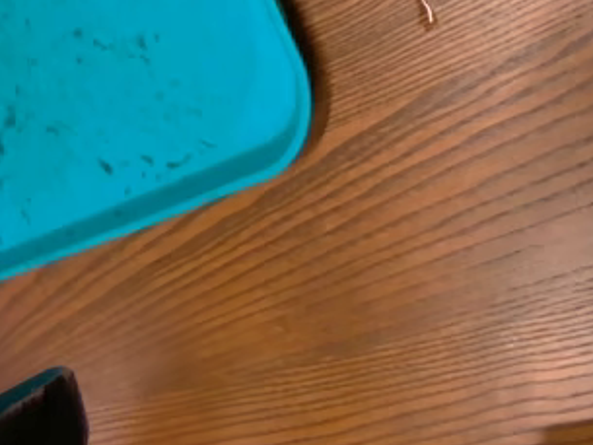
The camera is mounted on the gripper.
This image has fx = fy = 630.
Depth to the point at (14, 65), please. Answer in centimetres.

38.1 cm

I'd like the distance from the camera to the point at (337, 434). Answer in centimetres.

38.7 cm

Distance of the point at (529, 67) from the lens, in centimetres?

24.6 cm

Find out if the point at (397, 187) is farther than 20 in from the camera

No

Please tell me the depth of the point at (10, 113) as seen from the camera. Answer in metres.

0.398 m

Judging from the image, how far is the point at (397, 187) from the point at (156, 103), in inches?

5.4 in

